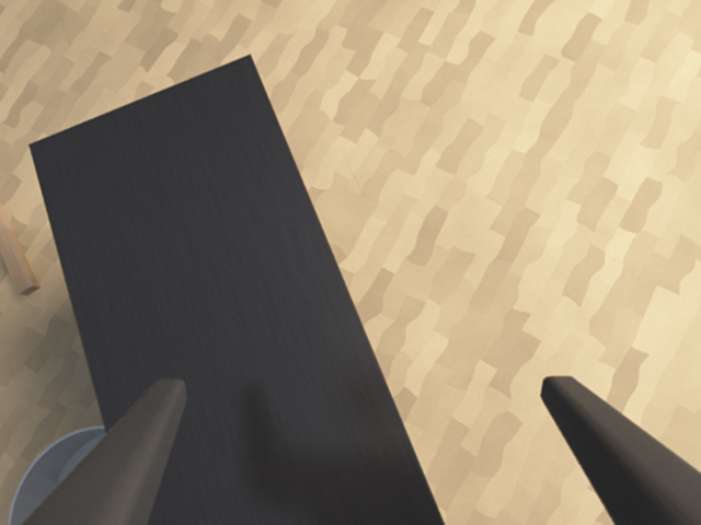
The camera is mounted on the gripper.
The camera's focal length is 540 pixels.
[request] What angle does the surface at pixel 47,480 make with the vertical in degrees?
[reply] 7°
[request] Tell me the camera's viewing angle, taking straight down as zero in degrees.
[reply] 13°
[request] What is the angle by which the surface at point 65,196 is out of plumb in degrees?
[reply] 90°
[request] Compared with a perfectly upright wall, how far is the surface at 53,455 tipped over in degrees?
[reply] 3°
